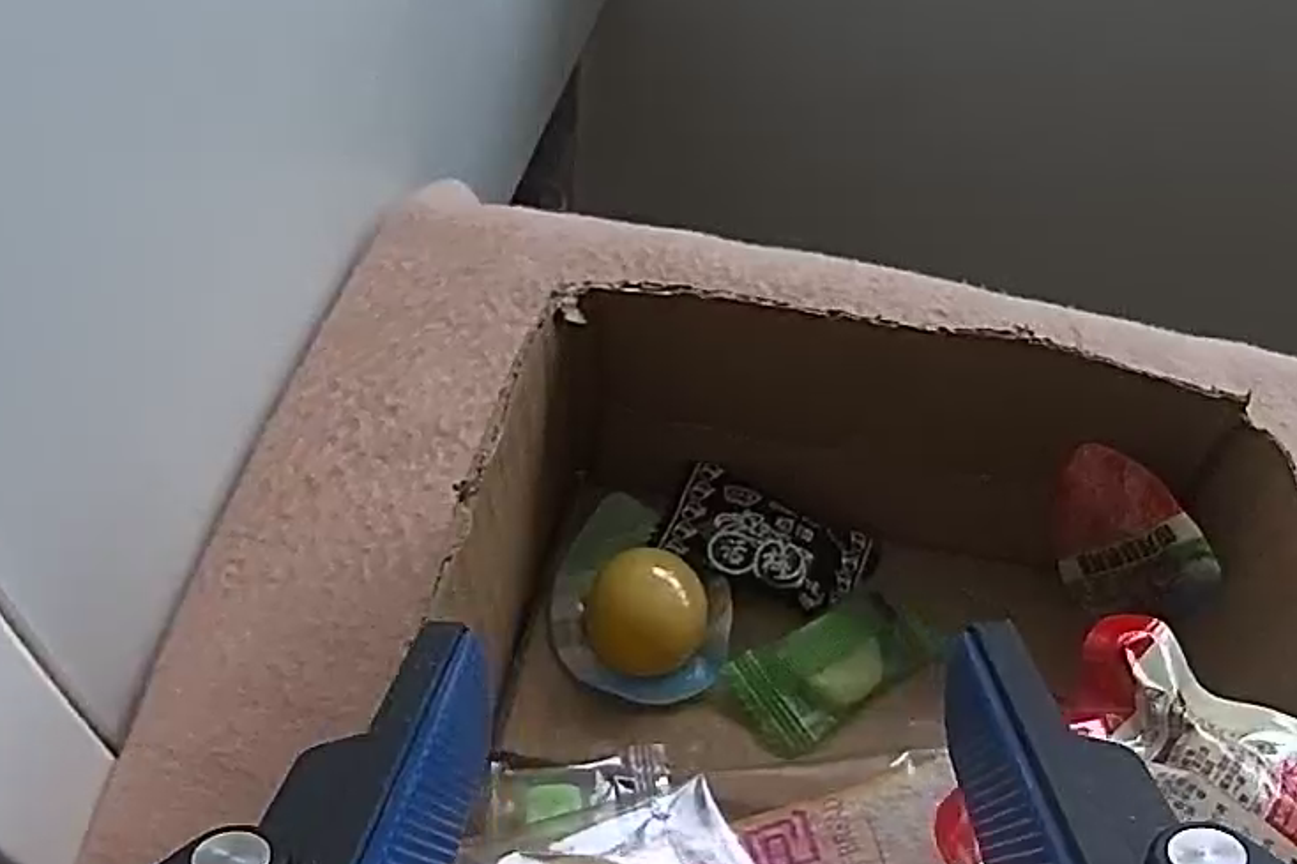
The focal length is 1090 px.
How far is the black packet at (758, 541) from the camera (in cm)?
25.0
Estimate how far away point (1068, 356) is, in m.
0.228
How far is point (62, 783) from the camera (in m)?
0.179
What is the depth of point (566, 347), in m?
0.230
